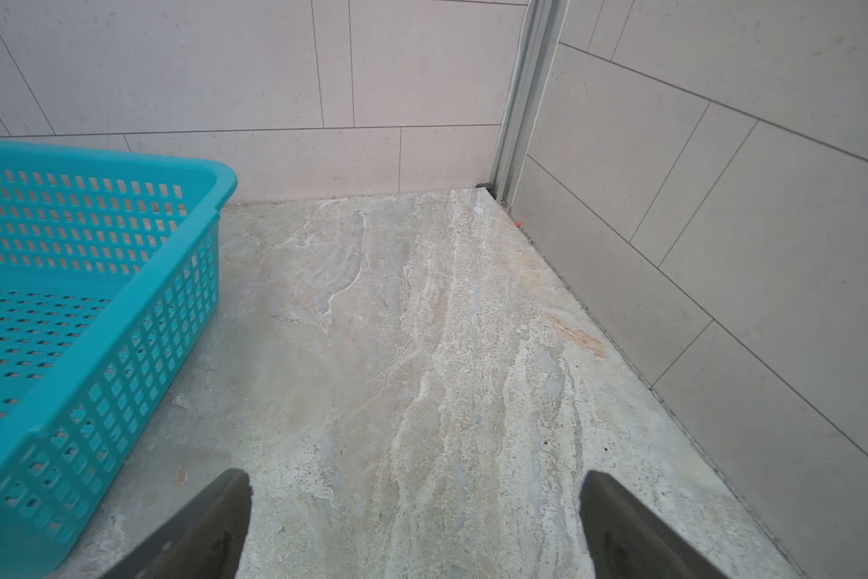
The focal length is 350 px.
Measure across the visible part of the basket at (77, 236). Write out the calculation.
True size: about 23.9 cm
Edge pixels: (85, 149), (85, 523)
Apparent size = 523 - 149 = 374 px
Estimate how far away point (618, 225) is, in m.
0.354
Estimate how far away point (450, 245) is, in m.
0.403
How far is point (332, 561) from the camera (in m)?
0.189
